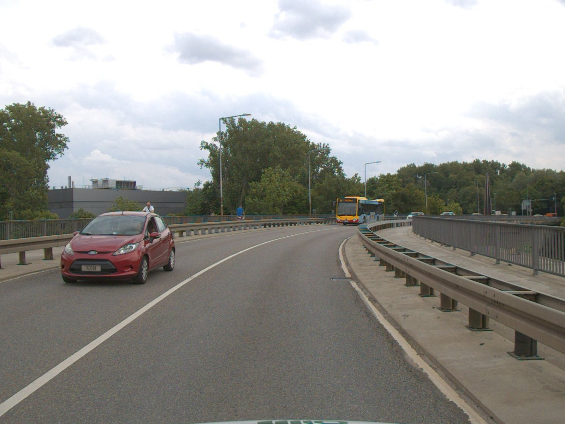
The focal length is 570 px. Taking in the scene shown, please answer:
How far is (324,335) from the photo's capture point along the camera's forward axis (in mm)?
7023

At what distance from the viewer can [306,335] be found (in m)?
6.95

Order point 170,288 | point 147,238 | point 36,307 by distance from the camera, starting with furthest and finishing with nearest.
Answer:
point 147,238, point 170,288, point 36,307

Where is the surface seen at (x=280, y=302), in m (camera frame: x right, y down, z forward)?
(-0.04, 1.42, 9.37)

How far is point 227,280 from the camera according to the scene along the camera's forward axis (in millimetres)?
12191

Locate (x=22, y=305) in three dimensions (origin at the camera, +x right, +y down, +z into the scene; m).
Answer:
(-3.96, 1.35, 8.60)

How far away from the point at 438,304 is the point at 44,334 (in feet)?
18.0

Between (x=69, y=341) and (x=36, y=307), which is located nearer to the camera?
(x=69, y=341)

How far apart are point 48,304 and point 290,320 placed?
386 centimetres

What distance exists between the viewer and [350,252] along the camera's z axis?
19705 millimetres

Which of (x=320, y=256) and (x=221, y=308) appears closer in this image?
(x=221, y=308)

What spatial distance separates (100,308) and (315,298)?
3631mm

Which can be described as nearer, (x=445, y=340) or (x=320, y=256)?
(x=445, y=340)

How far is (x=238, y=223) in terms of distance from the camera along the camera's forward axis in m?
38.8

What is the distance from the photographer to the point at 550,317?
4.82 m

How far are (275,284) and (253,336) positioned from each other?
15.7ft

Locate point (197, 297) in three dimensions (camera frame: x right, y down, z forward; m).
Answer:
(-1.46, 1.40, 9.81)

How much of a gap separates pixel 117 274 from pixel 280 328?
5546mm

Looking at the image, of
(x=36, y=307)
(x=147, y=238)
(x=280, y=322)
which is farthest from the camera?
(x=147, y=238)

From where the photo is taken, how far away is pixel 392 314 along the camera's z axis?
8266 mm

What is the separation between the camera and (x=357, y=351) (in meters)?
6.23

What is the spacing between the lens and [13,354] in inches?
228

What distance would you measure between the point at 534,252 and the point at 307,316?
6.34 m
